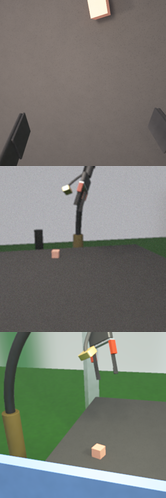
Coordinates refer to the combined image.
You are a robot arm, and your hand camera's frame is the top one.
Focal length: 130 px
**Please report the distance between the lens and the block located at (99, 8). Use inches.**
11.2 inches

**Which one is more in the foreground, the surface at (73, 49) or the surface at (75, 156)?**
the surface at (73, 49)

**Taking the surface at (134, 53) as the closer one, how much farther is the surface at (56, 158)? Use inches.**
9.4 inches

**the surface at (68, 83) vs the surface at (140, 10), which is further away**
the surface at (68, 83)

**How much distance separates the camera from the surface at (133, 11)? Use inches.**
11.7 inches

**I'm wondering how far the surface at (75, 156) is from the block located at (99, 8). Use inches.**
19.9 inches

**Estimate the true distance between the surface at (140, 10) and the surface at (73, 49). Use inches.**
7.1 inches

